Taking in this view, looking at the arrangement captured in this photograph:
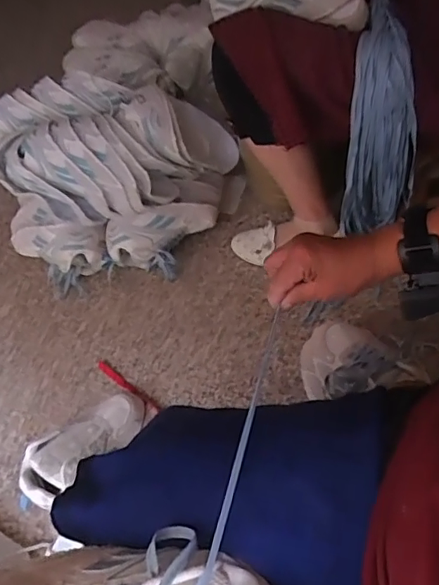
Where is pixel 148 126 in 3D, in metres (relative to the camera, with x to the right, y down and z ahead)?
(-0.129, -0.313, 1.008)

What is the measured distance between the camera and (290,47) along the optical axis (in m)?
0.790

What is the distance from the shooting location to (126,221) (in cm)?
102.7

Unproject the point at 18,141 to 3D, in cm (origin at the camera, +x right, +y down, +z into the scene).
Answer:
(-36.4, -27.9, 100.8)

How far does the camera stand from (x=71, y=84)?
3.599ft

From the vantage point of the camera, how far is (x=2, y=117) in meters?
1.114

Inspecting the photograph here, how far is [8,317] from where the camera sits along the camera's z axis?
114.3 centimetres

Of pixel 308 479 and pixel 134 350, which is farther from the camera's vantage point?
pixel 134 350

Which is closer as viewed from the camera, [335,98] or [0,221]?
[335,98]

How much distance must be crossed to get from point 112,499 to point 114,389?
56.0 cm

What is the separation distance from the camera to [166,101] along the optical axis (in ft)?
3.421

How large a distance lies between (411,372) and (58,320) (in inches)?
27.84

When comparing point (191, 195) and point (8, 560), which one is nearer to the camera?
point (8, 560)

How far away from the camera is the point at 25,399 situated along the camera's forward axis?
1.008m

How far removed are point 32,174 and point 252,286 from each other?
0.459 metres

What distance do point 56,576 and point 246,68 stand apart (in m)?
0.709

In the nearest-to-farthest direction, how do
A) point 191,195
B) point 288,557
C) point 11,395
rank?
point 288,557, point 11,395, point 191,195

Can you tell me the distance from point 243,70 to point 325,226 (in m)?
0.330

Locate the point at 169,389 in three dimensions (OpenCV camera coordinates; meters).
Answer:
(-0.088, 0.175, 0.968)

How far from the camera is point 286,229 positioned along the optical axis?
1.030 meters

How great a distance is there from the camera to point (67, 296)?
1129 millimetres

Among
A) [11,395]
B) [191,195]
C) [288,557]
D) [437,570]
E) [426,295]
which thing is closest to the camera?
[437,570]

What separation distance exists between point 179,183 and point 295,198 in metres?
0.269
